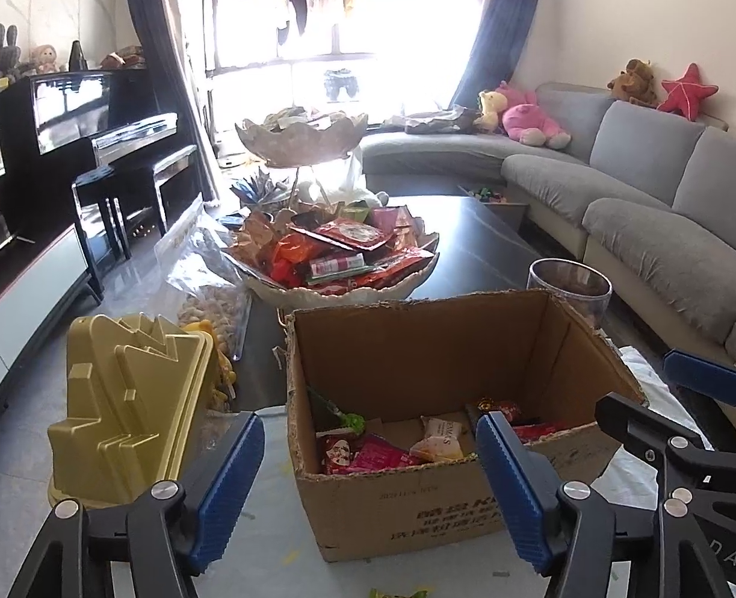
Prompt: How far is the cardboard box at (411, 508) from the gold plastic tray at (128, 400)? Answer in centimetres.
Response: About 20.2 centimetres

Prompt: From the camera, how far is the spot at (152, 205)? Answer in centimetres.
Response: About 162.5 centimetres

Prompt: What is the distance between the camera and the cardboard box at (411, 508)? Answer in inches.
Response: About 7.5 inches

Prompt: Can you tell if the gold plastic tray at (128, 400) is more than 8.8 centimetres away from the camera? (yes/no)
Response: Yes

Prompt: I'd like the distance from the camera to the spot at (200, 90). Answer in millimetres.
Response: About 3130 millimetres

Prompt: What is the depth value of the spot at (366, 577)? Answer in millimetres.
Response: About 232 millimetres

